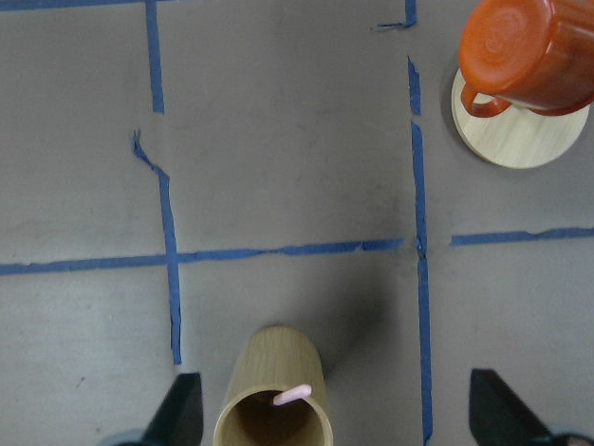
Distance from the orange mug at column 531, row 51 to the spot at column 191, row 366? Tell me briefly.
It's about 37.8 centimeters.
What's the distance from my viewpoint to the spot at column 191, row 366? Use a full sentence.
The camera is 42.5 centimeters from the spot at column 191, row 366.
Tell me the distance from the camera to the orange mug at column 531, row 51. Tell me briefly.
24.5 centimeters.
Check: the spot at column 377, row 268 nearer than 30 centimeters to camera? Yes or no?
no
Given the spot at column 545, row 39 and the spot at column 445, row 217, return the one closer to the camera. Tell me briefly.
Pretty sure it's the spot at column 545, row 39.
